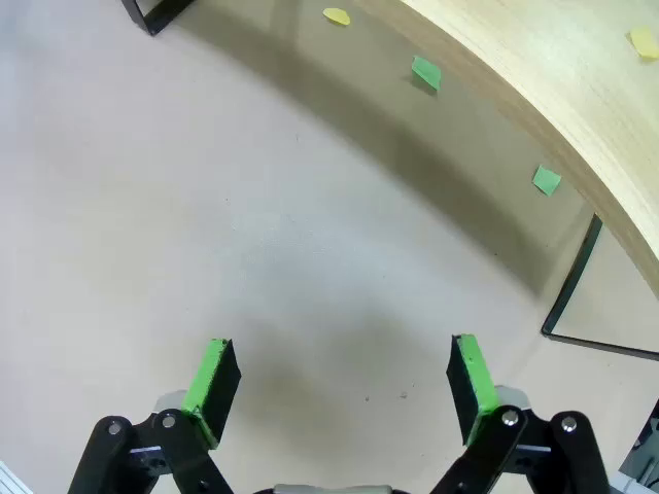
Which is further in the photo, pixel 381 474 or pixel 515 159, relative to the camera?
pixel 515 159

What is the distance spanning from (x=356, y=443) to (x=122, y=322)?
184mm

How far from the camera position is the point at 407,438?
0.795 feet

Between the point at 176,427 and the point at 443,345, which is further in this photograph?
the point at 443,345

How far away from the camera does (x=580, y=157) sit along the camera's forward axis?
9.8cm

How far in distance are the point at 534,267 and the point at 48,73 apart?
0.438 metres

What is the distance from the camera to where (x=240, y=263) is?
0.238 meters

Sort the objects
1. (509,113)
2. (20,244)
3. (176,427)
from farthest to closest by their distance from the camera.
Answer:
(20,244) → (509,113) → (176,427)

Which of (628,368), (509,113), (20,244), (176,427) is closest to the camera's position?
(176,427)

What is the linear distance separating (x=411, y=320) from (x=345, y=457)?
0.109m

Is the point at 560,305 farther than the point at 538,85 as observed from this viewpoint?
Yes

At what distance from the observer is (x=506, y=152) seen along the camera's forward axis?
0.867ft

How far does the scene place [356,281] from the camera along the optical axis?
0.245 metres

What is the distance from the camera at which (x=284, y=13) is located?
0.252 metres

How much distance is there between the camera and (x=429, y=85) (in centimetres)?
26.0

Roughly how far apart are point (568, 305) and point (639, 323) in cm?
11.3

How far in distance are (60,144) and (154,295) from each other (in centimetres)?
14.7

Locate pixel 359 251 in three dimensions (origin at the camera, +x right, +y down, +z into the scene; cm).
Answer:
(2.0, -0.2, 24.7)

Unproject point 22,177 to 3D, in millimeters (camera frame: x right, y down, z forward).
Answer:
(-249, -62, 222)

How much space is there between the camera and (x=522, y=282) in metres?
0.259

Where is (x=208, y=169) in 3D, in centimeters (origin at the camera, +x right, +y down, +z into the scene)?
(-8.3, -5.8, 23.9)

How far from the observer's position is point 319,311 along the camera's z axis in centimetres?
24.2

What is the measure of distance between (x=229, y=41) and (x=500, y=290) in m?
0.279
